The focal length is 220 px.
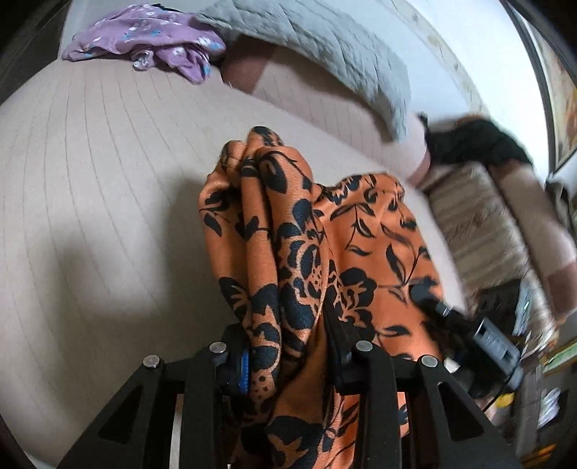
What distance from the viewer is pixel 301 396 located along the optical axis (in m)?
0.073

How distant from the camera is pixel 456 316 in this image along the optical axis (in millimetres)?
145

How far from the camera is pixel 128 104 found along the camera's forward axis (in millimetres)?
227

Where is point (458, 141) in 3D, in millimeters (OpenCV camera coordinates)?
(697, -434, 626)

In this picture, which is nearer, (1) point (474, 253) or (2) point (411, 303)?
(2) point (411, 303)

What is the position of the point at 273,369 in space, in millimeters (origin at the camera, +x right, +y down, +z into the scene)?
(-6, 49, 79)

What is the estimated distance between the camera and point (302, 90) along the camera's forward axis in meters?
0.466

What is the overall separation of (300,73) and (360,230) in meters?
0.494

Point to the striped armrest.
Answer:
[483, 231]

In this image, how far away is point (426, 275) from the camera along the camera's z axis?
17.4cm

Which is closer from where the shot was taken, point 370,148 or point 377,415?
point 377,415

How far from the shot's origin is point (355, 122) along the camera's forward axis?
54.7cm

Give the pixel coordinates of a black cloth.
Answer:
[476, 141]

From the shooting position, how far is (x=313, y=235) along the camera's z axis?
10.5 cm

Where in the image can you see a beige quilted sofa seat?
(90,202)

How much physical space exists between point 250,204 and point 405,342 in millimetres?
140

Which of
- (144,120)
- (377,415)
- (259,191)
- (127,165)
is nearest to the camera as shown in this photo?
(377,415)

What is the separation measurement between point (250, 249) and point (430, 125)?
118.2 cm

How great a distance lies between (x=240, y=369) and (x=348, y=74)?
0.581 m

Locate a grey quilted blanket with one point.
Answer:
[325, 47]

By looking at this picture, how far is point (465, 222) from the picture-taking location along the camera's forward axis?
63.1 cm

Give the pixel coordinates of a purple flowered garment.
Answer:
[152,43]
